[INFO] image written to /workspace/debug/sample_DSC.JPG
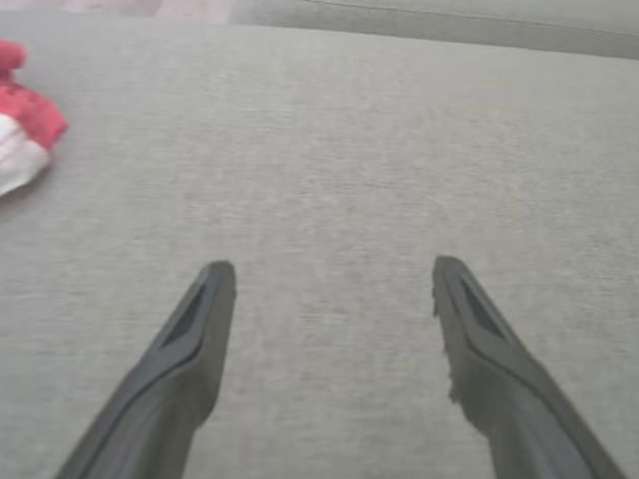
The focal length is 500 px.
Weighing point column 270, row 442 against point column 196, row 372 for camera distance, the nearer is point column 196, row 372.
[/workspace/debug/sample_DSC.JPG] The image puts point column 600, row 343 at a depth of 6.6 inches.
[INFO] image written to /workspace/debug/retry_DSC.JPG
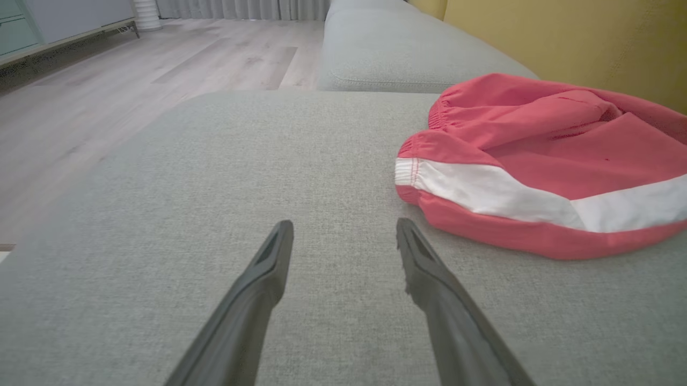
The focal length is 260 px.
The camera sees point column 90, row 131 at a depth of 40.3 inches.
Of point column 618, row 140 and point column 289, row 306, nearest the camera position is point column 289, row 306.
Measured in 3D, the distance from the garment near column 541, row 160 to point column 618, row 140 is 2.9 inches.
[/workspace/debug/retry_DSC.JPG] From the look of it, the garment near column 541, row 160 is 7.9 inches from the camera.
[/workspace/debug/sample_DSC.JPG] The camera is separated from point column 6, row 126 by 7.6 inches.
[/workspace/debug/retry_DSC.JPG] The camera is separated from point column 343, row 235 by 7.4 inches.
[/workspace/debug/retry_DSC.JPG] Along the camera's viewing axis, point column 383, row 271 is 6.7 inches out.
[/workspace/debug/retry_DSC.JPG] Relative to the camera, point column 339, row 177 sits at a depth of 9.1 inches.
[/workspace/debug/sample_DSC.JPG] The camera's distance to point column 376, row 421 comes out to 5.7 inches.
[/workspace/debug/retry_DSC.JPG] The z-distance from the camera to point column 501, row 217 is 6.7 inches.
